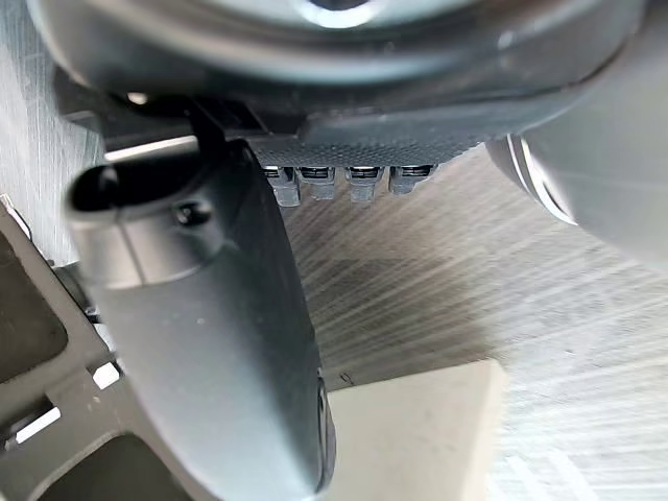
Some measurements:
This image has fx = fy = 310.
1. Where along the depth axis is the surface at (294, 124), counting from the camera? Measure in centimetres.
6.6 centimetres
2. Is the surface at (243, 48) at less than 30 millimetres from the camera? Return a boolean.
false
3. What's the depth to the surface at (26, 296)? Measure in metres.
0.355 metres
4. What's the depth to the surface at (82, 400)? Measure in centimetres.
34.6 centimetres
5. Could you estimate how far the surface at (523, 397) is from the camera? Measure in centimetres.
83.0 centimetres
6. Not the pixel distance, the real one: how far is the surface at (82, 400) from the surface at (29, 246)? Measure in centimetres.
20.8 centimetres
